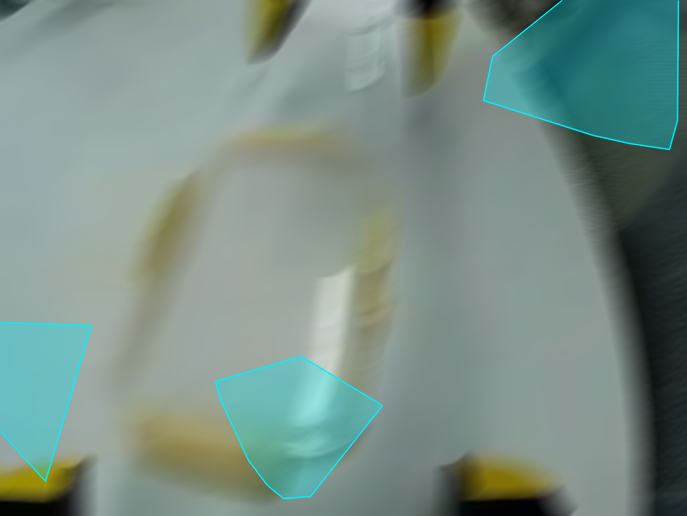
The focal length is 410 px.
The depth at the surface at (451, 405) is 15.5 cm.
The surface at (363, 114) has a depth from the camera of 27.6 cm.
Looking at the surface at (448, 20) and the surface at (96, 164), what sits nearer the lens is the surface at (448, 20).
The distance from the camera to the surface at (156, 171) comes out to 24.0 cm.
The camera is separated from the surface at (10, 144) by 28.1 cm.
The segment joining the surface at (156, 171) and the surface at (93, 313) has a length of 10.7 cm.
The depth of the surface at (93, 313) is 17.6 cm.
